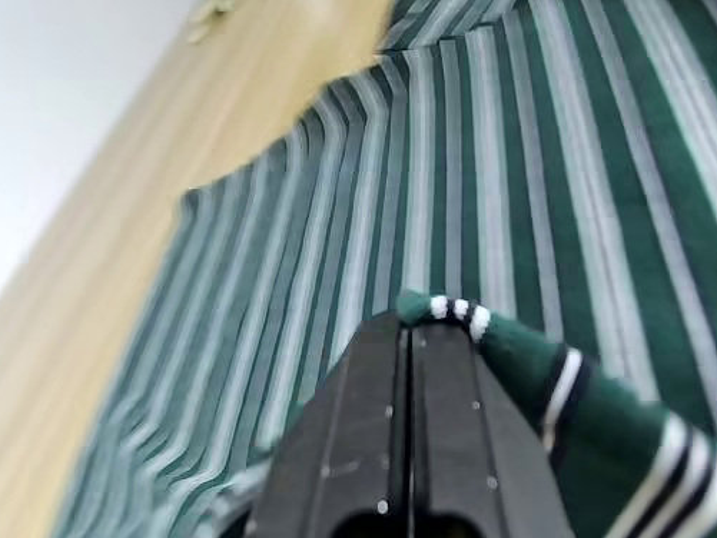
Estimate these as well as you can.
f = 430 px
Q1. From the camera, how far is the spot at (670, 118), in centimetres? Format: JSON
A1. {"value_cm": 14}

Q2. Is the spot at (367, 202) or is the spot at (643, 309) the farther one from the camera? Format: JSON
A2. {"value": "spot at (367, 202)"}

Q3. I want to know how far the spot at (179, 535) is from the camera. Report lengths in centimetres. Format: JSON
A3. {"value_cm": 19}

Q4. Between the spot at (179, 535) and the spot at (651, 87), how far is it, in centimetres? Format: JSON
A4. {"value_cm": 26}

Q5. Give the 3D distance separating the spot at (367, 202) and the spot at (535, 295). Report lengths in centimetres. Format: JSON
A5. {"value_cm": 11}

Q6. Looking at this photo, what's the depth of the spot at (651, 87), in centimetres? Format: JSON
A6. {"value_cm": 15}

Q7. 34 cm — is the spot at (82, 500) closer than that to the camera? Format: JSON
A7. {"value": true}

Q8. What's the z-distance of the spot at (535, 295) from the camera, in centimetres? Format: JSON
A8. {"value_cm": 14}

